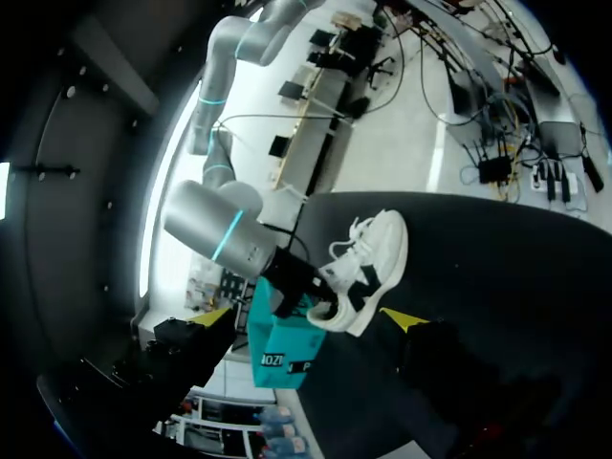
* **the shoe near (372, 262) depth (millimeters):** 354
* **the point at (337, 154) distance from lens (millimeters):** 2928
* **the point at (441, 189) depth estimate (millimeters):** 1087
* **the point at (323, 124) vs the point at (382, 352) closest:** point at (382, 352)
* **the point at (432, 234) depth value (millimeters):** 308
